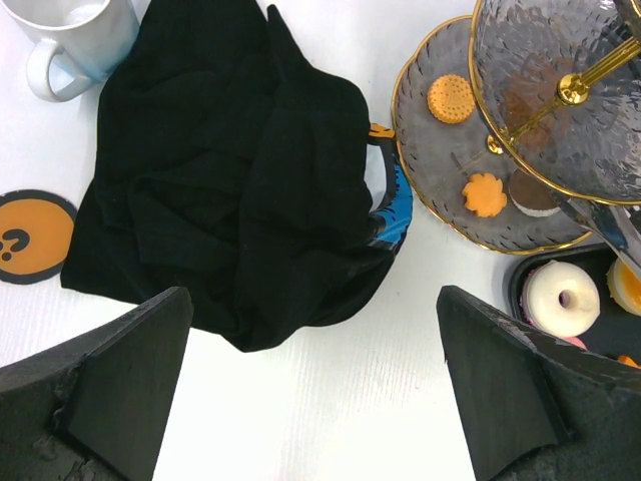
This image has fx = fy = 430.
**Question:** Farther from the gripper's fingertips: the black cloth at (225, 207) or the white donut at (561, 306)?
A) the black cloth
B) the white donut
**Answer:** B

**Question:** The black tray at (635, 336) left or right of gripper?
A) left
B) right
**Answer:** B

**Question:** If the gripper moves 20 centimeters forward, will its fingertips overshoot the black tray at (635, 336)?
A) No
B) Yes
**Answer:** B

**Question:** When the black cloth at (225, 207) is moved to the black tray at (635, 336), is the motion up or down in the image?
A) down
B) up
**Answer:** A

